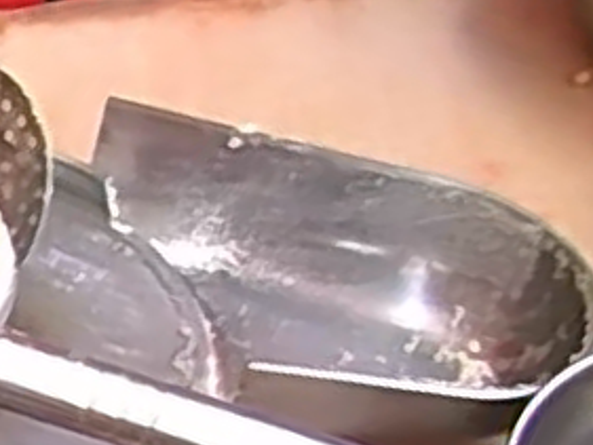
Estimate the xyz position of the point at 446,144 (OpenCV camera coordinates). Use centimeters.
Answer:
(8.1, -4.2, 72.3)

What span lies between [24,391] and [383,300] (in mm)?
211

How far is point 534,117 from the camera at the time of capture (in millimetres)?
734

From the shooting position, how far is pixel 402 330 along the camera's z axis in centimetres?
60.2

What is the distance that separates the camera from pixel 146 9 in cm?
79.5

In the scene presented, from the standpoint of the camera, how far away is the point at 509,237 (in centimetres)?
60.3

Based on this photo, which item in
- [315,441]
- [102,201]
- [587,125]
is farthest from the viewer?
[587,125]

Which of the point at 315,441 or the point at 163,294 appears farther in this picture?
the point at 163,294

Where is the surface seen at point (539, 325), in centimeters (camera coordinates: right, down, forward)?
(10.8, 4.6, 60.0)

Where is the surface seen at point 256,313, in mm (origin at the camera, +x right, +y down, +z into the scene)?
(-18, 40, 602)

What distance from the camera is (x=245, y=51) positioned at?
2.557ft

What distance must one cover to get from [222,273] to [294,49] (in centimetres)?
20.5

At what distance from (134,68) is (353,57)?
13.0cm

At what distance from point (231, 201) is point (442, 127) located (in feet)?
0.52

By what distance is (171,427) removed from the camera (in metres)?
0.45

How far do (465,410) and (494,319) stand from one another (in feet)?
0.35

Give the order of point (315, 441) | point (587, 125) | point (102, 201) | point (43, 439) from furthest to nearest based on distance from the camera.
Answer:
point (587, 125), point (102, 201), point (43, 439), point (315, 441)

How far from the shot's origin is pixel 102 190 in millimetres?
591

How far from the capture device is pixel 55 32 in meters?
0.80

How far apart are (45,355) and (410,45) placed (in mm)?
393

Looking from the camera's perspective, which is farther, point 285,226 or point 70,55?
point 70,55

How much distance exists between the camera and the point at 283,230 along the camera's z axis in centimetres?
61.6
